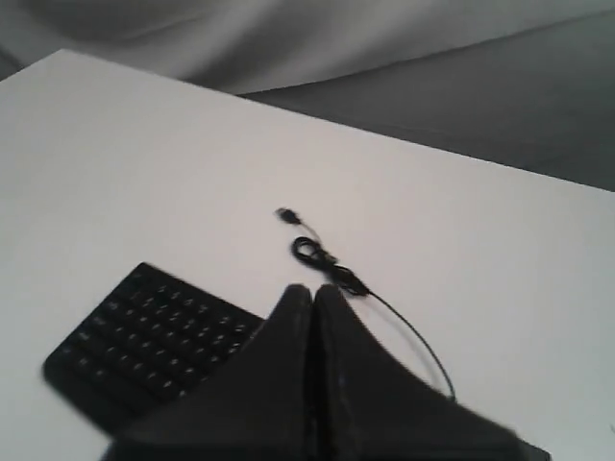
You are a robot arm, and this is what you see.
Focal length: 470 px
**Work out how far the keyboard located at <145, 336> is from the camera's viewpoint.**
47.2 cm

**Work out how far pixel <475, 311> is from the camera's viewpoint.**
47.5 cm

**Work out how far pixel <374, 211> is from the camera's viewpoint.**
58.7 cm

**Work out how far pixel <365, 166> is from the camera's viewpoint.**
65.0 cm

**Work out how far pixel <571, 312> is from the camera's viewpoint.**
46.4 cm

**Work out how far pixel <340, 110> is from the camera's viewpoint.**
92.7 cm

